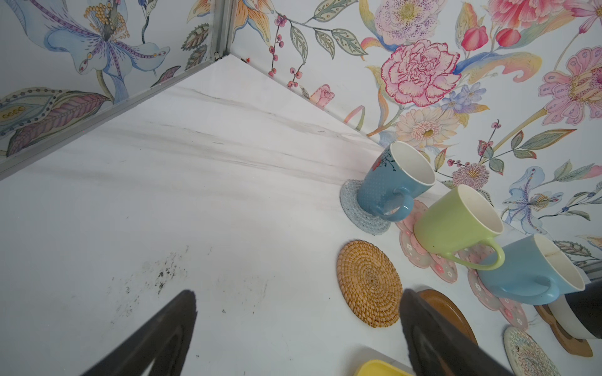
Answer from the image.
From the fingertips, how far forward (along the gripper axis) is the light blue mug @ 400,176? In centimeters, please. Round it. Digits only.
20
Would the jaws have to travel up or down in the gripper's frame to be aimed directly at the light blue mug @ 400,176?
down
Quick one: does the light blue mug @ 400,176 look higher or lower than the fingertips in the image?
Higher
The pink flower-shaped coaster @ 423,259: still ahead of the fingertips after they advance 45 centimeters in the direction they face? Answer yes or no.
No
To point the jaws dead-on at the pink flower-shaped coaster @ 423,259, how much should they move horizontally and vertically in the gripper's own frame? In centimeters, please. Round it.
right by 22 / down by 19
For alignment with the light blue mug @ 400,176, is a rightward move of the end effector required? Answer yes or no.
Yes
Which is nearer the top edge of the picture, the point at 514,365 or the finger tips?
The finger tips
